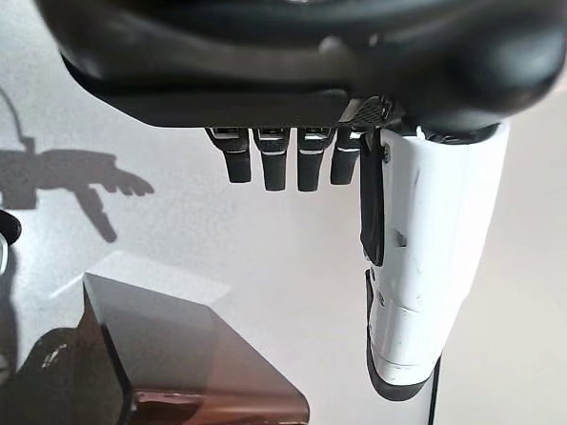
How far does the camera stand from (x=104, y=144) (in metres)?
0.603

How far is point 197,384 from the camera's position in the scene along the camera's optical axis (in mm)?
353

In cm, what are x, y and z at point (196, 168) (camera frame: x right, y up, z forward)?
(-20.3, 10.4, 73.1)

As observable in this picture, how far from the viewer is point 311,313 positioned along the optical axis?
98.5 centimetres

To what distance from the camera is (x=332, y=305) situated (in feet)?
3.478

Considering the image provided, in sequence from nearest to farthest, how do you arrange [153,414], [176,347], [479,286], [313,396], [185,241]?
[153,414] → [176,347] → [185,241] → [313,396] → [479,286]

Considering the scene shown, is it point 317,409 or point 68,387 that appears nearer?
point 68,387

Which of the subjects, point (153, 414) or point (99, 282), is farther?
point (99, 282)

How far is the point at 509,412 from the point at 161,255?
1.588 metres

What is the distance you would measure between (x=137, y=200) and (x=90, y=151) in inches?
4.83

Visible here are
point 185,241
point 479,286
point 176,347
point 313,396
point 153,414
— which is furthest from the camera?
point 479,286

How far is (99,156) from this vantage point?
1.962ft

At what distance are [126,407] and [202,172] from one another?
0.534 meters

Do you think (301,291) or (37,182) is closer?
(37,182)

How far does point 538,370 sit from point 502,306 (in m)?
0.289

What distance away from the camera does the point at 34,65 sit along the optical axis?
0.535m

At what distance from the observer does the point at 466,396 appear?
1433 millimetres

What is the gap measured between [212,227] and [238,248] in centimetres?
9.6

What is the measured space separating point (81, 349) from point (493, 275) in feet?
5.697

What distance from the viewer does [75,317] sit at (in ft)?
1.857

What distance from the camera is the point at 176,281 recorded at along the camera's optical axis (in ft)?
2.274

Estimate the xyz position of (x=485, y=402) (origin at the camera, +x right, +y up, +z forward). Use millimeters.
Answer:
(921, -867, 1371)

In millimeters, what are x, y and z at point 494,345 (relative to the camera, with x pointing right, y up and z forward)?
(1002, -633, 1430)
